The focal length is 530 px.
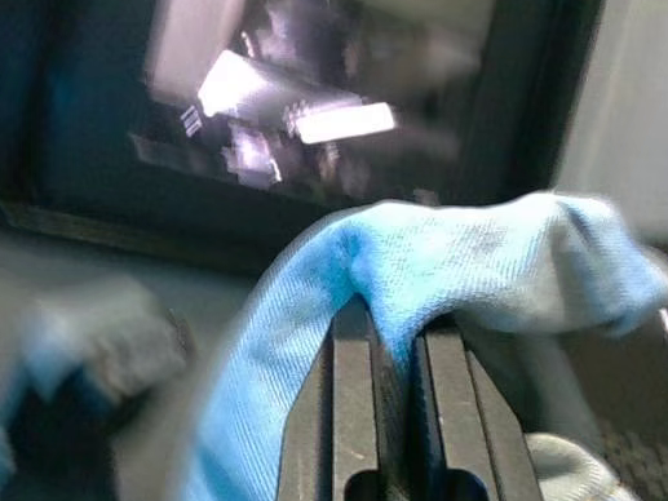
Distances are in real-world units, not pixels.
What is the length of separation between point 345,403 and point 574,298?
5.3 cm

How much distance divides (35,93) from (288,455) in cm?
61.3

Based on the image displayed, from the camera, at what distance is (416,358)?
0.082m

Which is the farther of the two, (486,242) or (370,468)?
(486,242)

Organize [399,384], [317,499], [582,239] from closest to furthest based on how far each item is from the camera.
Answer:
[317,499] < [399,384] < [582,239]

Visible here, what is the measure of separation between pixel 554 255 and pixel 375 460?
0.056 m

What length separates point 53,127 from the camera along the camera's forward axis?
22.34 inches

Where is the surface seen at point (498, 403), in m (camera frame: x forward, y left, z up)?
(0.074, -0.023, -0.022)

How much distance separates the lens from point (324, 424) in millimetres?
72

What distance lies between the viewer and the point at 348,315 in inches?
3.57

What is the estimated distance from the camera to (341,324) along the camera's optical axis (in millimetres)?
88

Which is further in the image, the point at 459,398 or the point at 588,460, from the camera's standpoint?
the point at 588,460

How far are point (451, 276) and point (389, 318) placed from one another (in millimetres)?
13

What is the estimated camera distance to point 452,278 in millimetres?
88

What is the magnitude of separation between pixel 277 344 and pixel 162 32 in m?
0.579

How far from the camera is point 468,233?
0.098 metres

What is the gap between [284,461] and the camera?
6.7cm

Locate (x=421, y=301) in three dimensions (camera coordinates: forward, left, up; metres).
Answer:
(0.086, -0.014, -0.008)

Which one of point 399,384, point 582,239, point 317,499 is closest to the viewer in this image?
point 317,499

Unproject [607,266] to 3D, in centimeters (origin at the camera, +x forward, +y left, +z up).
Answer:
(10.5, -5.5, -0.3)

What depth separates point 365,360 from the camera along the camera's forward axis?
79 millimetres

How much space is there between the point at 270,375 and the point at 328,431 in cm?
3.9

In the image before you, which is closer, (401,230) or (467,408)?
(467,408)
